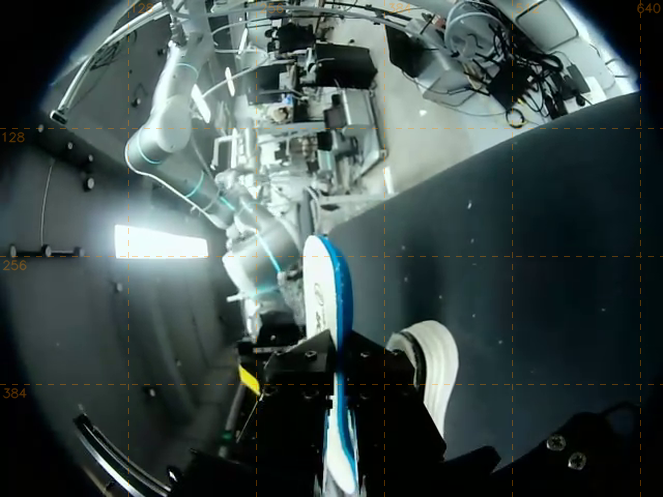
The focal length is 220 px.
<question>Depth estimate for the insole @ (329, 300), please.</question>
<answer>It's about 0.3 ft away.</answer>
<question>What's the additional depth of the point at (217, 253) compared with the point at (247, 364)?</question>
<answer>The point at (217, 253) is farther by 13.5 ft.</answer>
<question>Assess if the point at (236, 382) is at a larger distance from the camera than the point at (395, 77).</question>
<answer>yes</answer>
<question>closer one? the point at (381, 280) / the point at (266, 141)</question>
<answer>That's the point at (381, 280).</answer>
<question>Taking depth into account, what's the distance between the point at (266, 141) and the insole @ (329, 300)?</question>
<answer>Around 7.2 ft, point to point.</answer>
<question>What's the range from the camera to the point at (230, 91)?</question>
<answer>That's 12.1 ft.</answer>
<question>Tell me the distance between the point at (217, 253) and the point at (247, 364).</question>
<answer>roughly 15.9 ft</answer>
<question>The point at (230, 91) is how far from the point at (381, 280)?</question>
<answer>The distance is about 19.0 ft.</answer>
